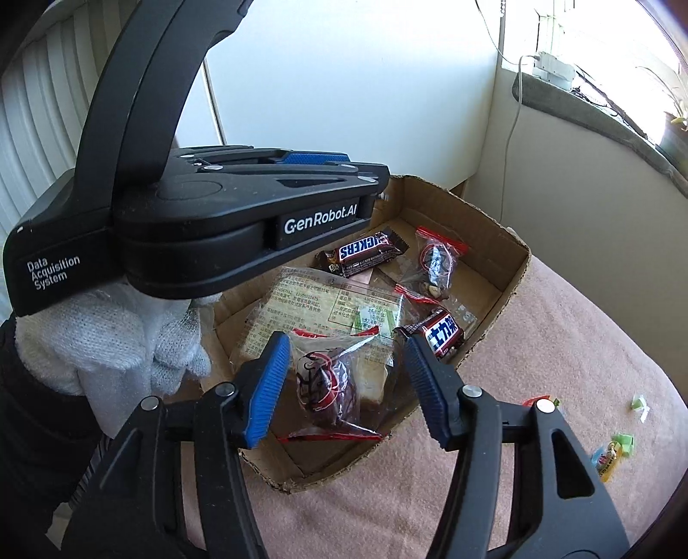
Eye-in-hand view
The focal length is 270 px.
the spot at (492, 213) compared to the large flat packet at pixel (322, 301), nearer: large flat packet at pixel (322, 301)
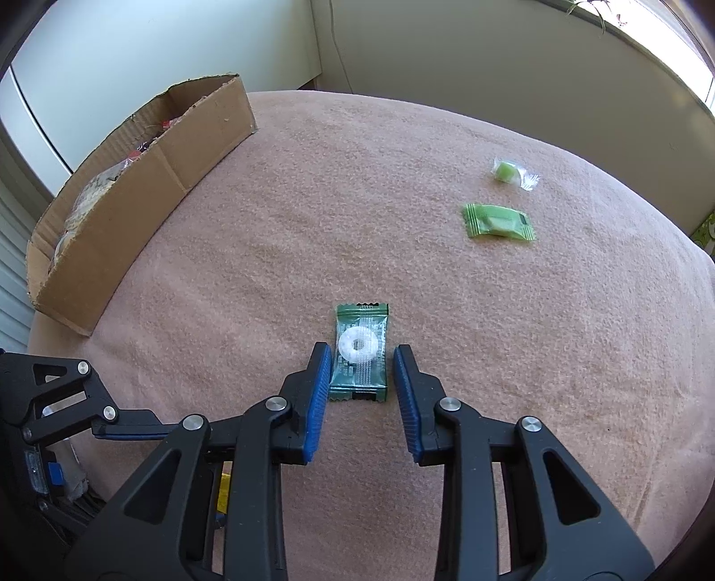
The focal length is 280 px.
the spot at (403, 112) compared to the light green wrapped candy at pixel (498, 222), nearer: light green wrapped candy at pixel (498, 222)
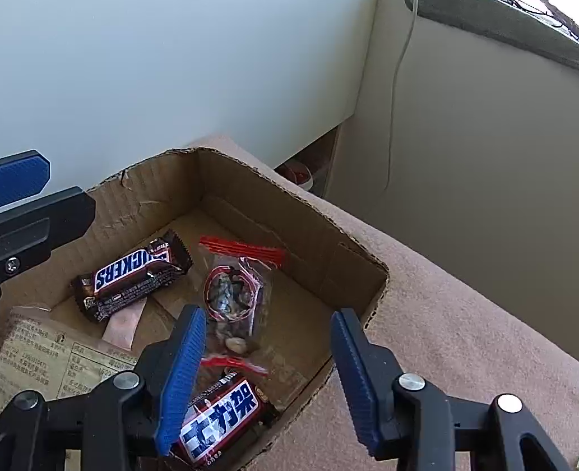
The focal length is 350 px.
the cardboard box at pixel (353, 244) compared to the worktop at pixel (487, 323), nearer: cardboard box
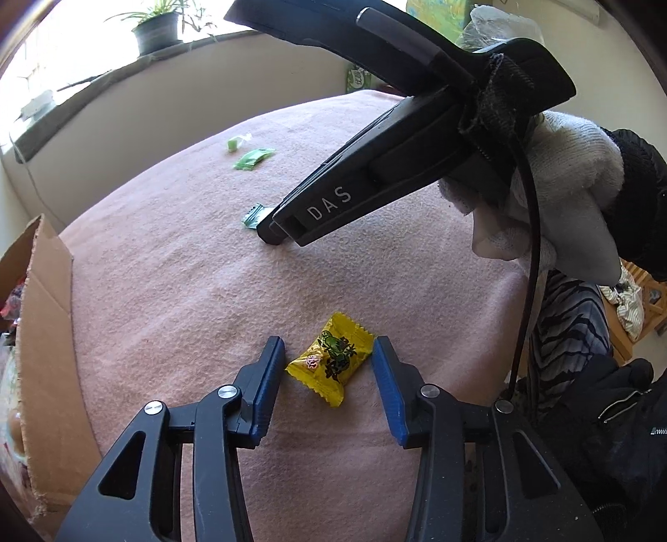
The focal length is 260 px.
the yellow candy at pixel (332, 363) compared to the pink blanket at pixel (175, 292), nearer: yellow candy
